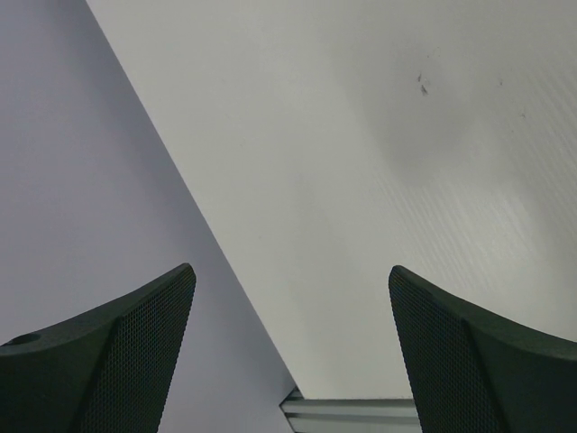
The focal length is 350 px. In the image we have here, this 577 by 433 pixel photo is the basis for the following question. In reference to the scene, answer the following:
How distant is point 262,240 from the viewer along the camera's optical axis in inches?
14.66

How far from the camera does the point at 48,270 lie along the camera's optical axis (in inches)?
13.33

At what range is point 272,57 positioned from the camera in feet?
0.934

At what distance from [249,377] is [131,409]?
1.262 feet

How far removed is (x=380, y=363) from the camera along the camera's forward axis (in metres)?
0.335

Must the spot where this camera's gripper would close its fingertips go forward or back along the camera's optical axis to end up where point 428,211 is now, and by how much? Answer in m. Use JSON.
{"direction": "forward", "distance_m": 0.104}

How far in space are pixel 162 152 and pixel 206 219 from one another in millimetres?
103

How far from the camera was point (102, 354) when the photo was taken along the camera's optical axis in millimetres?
77

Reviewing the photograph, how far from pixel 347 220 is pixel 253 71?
0.151 m

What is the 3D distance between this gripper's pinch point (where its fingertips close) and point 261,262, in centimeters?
24.4

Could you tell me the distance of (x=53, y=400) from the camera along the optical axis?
0.062m

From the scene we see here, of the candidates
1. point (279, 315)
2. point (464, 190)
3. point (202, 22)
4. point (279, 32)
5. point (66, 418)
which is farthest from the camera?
point (279, 315)

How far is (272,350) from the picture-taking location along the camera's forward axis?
1.543 feet

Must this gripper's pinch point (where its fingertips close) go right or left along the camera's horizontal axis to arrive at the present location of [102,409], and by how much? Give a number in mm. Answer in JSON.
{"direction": "left", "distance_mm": 41}

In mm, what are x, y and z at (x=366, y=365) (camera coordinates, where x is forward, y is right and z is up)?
(347, 71, -145)

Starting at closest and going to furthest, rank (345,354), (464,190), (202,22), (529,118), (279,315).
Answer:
(529,118)
(464,190)
(202,22)
(345,354)
(279,315)

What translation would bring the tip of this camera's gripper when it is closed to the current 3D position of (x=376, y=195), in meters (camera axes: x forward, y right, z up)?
(0.125, 0.065, 0.039)

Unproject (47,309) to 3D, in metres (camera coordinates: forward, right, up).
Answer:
(0.328, -0.233, -0.086)

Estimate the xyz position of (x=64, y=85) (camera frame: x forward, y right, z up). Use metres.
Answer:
(0.407, -0.270, 0.157)

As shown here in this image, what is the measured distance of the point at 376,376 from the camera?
0.343 m

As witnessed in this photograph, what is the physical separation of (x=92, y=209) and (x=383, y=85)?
0.328m

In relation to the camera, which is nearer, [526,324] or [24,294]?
[526,324]

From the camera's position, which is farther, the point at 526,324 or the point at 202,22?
the point at 202,22

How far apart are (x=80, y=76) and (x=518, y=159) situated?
1.542 feet

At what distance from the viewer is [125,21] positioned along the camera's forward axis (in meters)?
0.379

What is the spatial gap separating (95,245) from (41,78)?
202 mm
